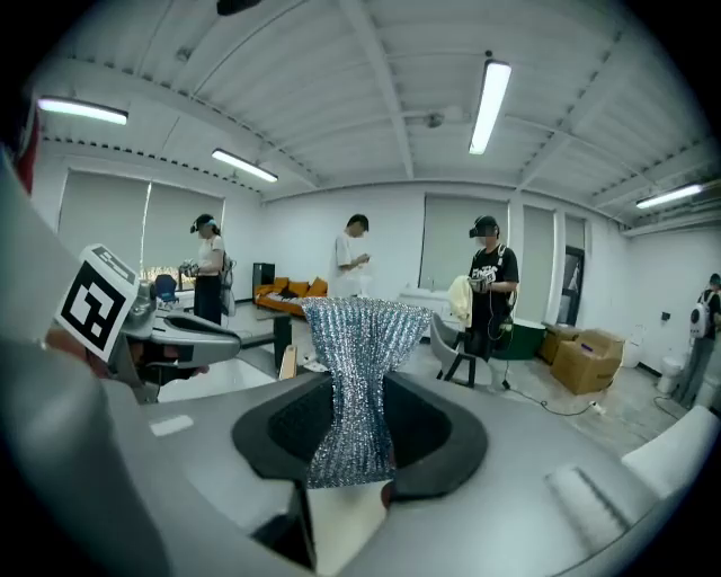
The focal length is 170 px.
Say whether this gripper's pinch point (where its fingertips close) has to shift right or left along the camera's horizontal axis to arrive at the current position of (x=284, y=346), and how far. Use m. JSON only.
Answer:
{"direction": "left", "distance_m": 0.216}

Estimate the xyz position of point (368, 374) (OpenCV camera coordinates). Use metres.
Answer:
(0.005, 0.054, 0.100)

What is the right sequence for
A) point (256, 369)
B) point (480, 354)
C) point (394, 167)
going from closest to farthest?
point (256, 369), point (480, 354), point (394, 167)

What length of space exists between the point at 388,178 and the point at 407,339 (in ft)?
10.582

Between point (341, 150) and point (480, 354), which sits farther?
point (341, 150)

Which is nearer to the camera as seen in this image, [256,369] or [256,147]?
[256,369]

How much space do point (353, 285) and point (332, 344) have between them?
5.247 ft

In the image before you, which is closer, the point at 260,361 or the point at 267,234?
the point at 260,361

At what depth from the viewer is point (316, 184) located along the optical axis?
2970 mm

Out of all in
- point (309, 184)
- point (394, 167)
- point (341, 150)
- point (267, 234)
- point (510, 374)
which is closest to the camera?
point (510, 374)

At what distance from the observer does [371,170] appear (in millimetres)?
2675

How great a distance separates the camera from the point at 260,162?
2.223 m

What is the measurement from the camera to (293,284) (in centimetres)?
349.3

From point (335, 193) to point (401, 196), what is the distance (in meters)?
1.330

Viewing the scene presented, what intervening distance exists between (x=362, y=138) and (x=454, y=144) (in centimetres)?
124.5

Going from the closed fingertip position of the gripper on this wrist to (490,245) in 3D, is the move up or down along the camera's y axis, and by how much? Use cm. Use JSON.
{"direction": "up", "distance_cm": 41.9}

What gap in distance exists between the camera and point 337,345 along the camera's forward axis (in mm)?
103

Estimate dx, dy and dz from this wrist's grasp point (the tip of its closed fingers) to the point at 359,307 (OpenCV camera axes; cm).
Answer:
(0.6, -4.1, 0.1)

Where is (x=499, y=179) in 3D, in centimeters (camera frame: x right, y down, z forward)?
(225.0, -177.2, 201.1)

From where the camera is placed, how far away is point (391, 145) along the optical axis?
1.945m

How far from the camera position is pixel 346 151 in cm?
214.7

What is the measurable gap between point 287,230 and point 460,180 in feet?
11.596

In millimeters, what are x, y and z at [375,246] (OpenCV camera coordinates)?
(265, -766, 2990)

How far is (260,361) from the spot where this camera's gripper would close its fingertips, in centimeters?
56.7

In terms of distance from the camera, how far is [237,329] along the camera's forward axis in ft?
7.253

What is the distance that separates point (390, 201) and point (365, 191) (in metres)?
0.531

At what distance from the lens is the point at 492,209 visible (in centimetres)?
232.9
